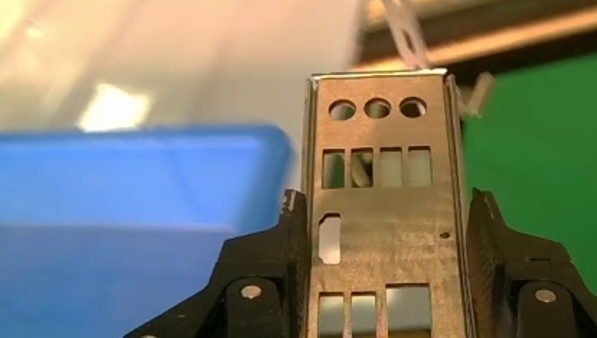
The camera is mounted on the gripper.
Q1. Which sits further from the lens, pixel 577,166 or pixel 499,119?
A1. pixel 499,119

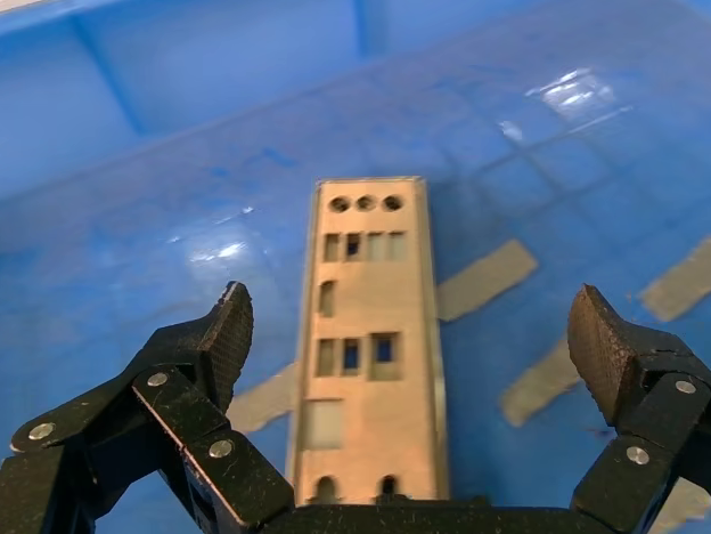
Q2. Which sits further from the lens, the plate located at 369,337 or pixel 296,471?
A2. the plate located at 369,337

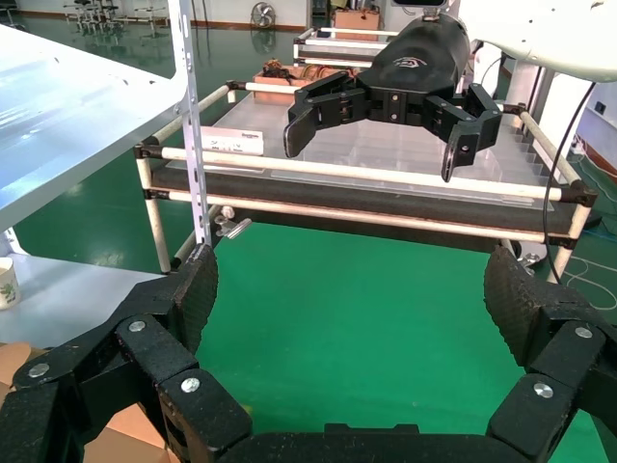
Q3. Which sits further from the lens, pixel 231,355 or the roller rack located at 355,192?
A3. the roller rack located at 355,192

